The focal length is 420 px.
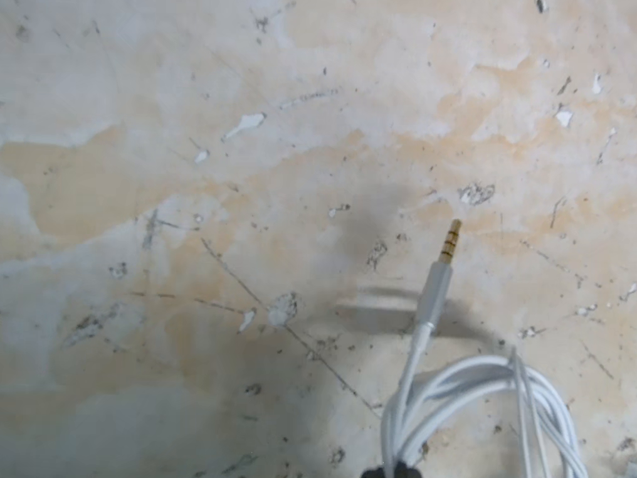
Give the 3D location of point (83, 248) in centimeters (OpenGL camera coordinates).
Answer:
(-6.1, -0.3, -12.7)

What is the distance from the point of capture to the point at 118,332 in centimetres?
12.4

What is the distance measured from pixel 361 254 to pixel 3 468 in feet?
0.335

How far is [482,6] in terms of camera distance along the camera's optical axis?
0.161 m

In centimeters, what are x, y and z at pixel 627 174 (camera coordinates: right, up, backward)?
(12.9, 2.5, -15.6)

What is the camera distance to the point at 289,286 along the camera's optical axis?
0.431ft

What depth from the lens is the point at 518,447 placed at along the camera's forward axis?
129 mm

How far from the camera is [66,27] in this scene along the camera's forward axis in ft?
0.455

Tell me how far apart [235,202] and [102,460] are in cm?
7.2

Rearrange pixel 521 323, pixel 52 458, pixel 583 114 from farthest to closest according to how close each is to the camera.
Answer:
1. pixel 583 114
2. pixel 521 323
3. pixel 52 458

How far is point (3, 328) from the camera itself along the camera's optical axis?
0.399 ft

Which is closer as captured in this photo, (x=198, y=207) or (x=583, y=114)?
(x=198, y=207)

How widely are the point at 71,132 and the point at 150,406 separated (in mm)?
74

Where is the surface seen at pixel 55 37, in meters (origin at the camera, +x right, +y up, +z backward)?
(-0.072, 0.054, -0.138)

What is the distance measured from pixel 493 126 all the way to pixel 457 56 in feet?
0.093

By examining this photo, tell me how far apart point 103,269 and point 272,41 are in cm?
8.3

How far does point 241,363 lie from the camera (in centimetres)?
12.6

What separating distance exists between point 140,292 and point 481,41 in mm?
144

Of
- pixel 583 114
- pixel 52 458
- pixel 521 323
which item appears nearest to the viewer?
pixel 52 458

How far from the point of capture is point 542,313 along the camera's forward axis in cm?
13.9

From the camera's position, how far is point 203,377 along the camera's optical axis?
0.407 ft

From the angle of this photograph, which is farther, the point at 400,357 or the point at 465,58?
the point at 465,58
